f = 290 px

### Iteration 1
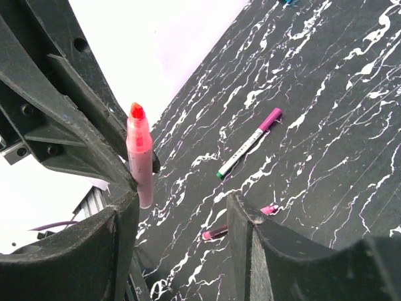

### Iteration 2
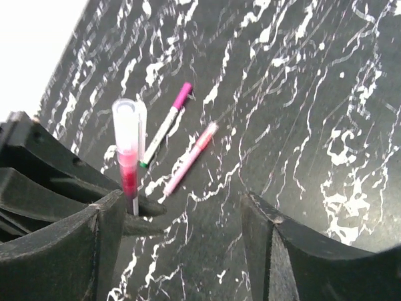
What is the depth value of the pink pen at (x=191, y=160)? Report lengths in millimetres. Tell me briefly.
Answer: Roughly 401 mm from the viewpoint.
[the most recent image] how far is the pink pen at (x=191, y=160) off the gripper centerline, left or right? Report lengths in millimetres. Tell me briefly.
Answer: Around 3 mm to the right.
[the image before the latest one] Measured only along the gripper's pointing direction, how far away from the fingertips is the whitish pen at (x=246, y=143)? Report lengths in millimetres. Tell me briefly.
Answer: The whitish pen at (x=246, y=143): 233 mm.
